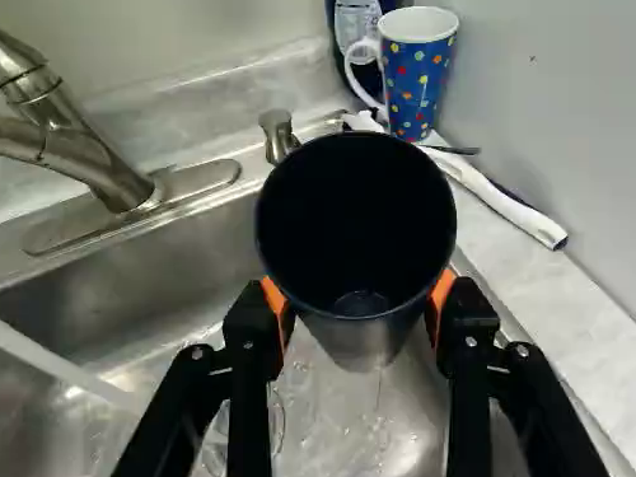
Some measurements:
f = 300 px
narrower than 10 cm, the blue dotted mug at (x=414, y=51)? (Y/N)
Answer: N.
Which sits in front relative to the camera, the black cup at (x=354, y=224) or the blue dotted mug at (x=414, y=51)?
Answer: black cup
